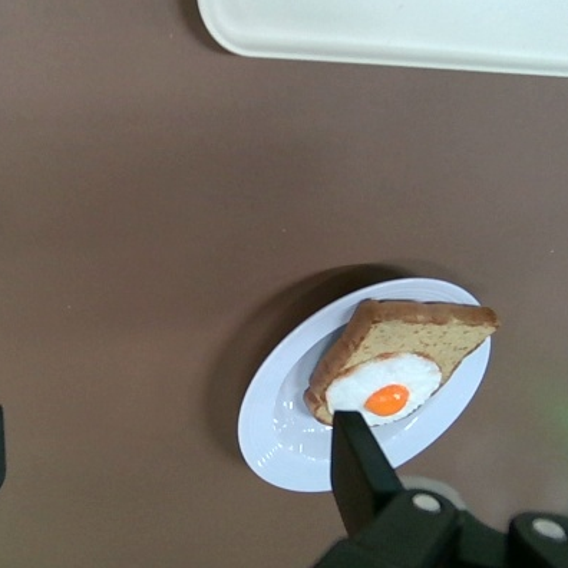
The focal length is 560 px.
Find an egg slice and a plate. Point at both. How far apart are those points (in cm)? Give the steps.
Egg slice: at (386, 387), depth ≈ 42.0 cm
Plate: at (283, 442), depth ≈ 44.8 cm
Gap in the image plane ≈ 9.1 cm
Depth gap = 44.8 - 42.0 = 2.8 cm
Total distance = √(gap in the image plane² + depth gap²) = √(9.1² + 2.8²) = 9.5 cm
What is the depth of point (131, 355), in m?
0.39
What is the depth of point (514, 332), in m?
0.51
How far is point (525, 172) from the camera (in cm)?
41.7
